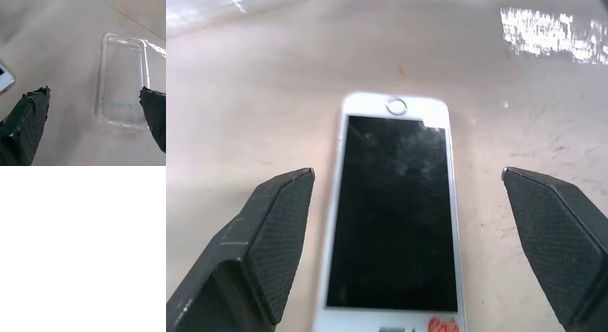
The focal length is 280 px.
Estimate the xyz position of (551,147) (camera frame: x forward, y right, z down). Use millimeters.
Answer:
(148, 88, -10)

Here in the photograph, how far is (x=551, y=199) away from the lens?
2.87 inches

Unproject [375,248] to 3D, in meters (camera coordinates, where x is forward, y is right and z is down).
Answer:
(0.111, -0.005, 0.033)

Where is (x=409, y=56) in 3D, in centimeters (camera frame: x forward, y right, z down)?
(17.3, 1.4, -6.9)

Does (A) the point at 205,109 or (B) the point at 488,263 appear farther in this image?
(A) the point at 205,109

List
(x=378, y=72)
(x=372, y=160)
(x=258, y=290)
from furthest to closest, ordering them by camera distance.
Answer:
1. (x=378, y=72)
2. (x=372, y=160)
3. (x=258, y=290)

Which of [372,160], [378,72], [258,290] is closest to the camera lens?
[258,290]

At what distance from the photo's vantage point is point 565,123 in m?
0.156

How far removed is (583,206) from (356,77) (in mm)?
131

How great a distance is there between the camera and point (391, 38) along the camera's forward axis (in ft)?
0.582

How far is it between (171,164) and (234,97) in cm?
4.6

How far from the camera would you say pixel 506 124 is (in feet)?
0.504

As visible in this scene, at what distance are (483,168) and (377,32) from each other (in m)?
0.109

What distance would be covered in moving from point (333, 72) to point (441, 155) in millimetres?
82

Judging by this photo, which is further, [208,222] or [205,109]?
[205,109]

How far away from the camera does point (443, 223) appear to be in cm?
11.7

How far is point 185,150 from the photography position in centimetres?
13.5

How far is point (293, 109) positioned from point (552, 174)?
140 millimetres

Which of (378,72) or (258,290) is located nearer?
(258,290)

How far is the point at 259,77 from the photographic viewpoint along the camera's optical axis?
0.156 meters

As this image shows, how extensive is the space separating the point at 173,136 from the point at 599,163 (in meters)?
0.220

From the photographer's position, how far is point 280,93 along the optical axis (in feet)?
0.504

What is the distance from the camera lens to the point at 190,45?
6.30 inches
